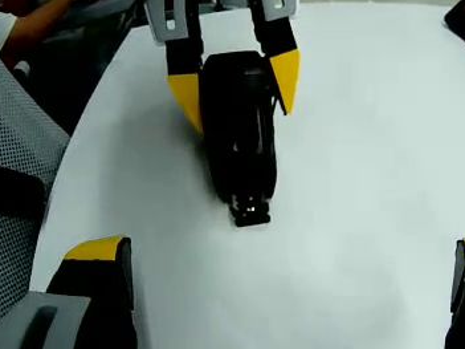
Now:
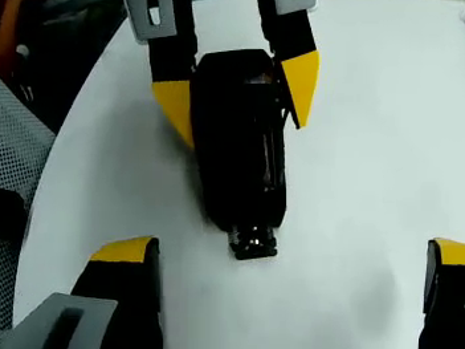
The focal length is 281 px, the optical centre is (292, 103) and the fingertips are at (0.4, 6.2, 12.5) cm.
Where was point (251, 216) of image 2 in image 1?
[247, 187]
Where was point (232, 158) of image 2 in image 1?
[235, 133]
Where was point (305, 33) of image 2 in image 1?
[288, 35]
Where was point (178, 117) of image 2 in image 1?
[188, 104]
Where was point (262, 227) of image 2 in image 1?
[257, 197]
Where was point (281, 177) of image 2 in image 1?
[271, 148]
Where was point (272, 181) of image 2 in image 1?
[264, 148]
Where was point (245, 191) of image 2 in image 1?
[243, 163]
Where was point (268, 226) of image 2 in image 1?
[262, 195]
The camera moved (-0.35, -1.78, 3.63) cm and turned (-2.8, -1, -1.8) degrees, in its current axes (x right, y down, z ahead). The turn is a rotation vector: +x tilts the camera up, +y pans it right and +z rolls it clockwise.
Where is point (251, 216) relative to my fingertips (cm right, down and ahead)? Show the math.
Match in image 1: (247, 187)
Lens distortion: too large to triangulate
Depth by eye ≈ 14.1 cm
Right of the camera ≈ -2.2 cm
Down from the camera ≈ 6.1 cm
Offset = (right, down, depth) - fingertips = (-2.2, 6.1, 14.1) - (0.4, 6.2, 12.5) = (-2.6, -0.1, 1.6) cm
Between the fingers? no
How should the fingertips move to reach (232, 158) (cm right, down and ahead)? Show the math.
Match in image 1: (235, 133)
Lens distortion: small
Without the rotation = (235, 133) rotated by (2.8, 1, 1.8) degrees = (240, 117)
Disparity in y = 117 - 158 = -41 px
Pixels from centre = 117 - 103 = 14 px
Depth = (focal length * move down - pixels from centre * move ahead) / disparity = (281 * (-1.78) - 14 * 3.63) / (-41) = (-500.18 - 50.82) / (-41) = -551 / (-41) = 13.4 cm
Right of the camera ≈ -3.0 cm
Down from the camera ≈ 2.7 cm
Offset = (right, down, depth) - fingertips = (-3.0, 2.7, 13.4) - (0.4, 6.2, 12.5) = (-3.4, -3.5, 0.9) cm
Between the fingers? no
